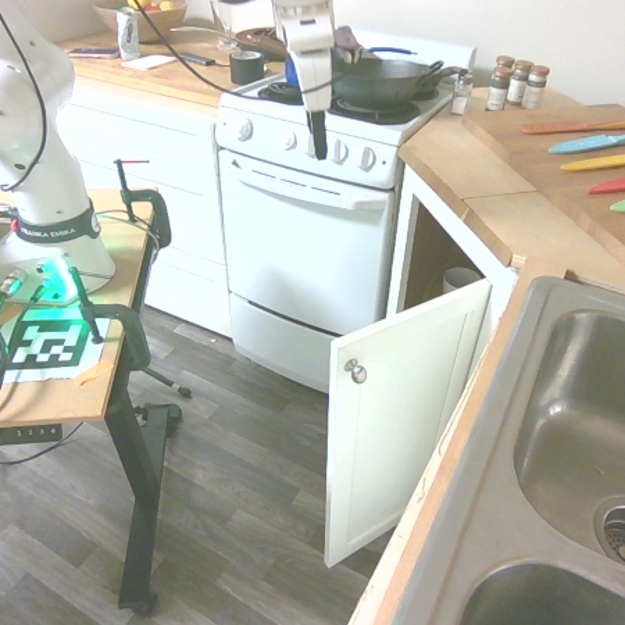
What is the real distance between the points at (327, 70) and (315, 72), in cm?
1.6
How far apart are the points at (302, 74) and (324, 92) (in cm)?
3.9
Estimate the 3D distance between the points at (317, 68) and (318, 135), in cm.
12.2
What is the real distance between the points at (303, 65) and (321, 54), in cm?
2.9
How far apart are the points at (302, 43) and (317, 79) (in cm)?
4.9
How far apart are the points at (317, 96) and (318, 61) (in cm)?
4.5
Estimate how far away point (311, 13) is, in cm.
74.6
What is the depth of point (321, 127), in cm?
84.0
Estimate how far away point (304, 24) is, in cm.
73.8
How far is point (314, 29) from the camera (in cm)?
73.1
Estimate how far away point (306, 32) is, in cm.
72.9
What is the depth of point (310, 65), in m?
0.742
